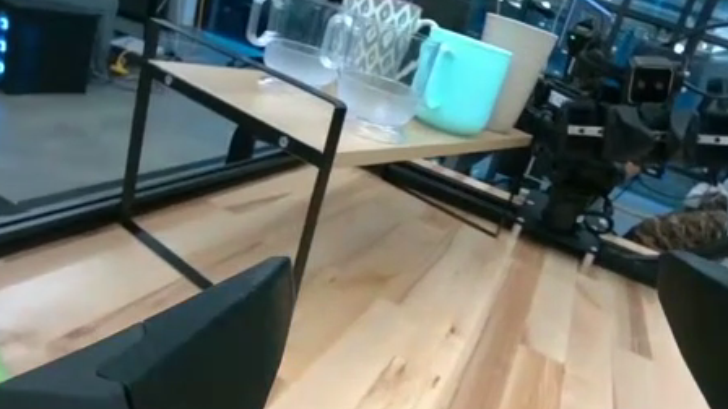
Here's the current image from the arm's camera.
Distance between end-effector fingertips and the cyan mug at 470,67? 40.4 cm
